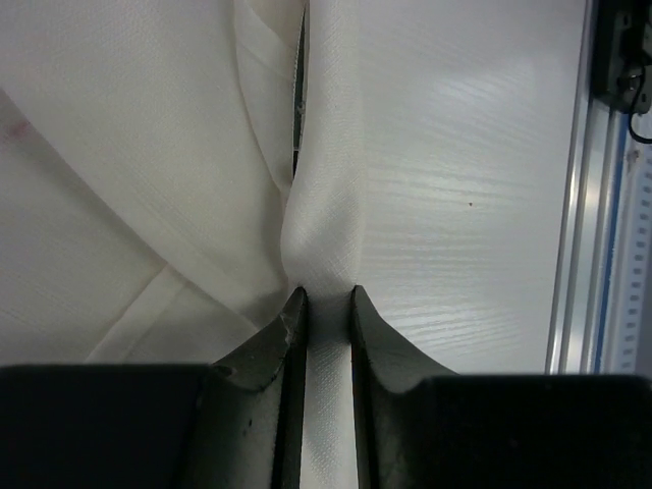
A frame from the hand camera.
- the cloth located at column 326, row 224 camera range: 14.2cm.
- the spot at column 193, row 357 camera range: 13.6cm.
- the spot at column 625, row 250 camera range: 30.1cm.
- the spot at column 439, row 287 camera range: 20.0cm.
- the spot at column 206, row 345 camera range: 13.8cm.
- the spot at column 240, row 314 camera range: 14.3cm.
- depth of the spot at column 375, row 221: 17.5cm.
